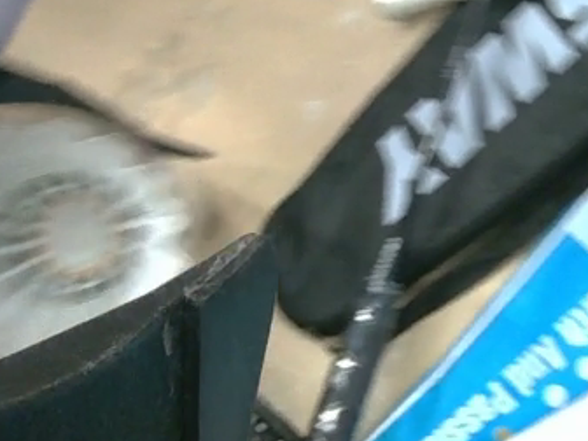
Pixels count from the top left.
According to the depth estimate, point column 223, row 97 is 58.8 cm from the camera.
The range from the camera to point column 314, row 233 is 50.5 cm.
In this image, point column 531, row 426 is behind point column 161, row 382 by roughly 29.7 cm.
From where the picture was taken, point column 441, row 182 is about 45.8 cm away.
